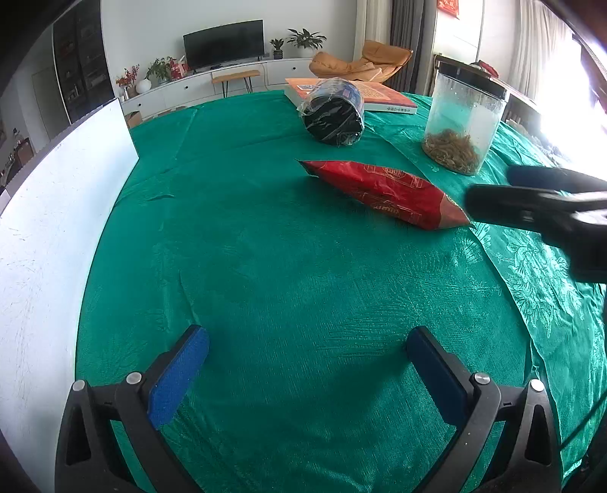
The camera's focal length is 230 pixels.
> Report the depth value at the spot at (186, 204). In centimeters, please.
about 17.0 cm
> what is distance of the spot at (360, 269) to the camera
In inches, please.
about 5.3 in
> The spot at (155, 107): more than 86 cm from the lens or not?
yes
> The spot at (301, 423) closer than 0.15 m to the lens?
yes
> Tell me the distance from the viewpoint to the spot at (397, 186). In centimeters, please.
about 14.5 cm
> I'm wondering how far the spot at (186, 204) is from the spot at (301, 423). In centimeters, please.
about 17.4 cm
